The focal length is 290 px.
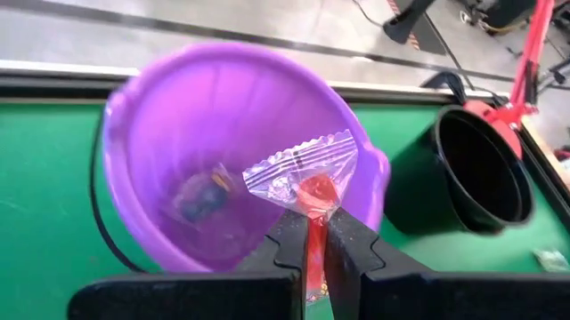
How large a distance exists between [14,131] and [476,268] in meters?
0.539

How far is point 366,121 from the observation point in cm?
44.2

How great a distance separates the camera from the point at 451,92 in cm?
57.4

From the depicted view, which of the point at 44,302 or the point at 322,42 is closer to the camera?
the point at 44,302

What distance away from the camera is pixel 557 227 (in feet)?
1.757

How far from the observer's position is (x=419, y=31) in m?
2.834

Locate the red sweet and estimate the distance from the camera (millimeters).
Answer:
(313, 197), 101 millimeters

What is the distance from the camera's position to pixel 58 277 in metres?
0.207

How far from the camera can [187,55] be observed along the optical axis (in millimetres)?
178

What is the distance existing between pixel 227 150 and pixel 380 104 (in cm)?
30.2

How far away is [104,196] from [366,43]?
2.409m

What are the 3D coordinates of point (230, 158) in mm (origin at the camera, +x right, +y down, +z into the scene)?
(-57, -4, 287)

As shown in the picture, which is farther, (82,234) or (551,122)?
(551,122)

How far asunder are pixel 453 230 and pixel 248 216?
221mm

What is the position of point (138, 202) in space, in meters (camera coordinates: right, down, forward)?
(-0.066, 0.018, 0.127)

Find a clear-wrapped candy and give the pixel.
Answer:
[301, 171]

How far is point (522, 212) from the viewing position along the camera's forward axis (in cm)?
31.1

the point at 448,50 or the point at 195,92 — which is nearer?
the point at 195,92

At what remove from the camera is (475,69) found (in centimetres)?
299.7
